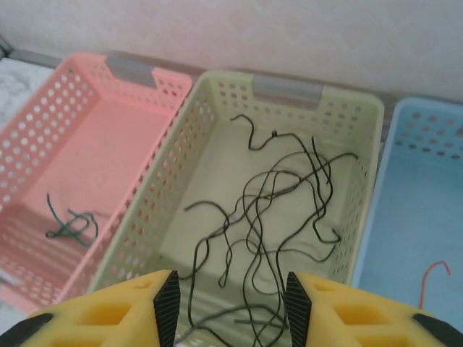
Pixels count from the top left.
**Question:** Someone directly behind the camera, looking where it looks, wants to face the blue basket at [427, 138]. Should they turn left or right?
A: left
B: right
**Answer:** B

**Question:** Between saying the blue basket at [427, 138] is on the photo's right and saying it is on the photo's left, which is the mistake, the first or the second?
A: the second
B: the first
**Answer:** A

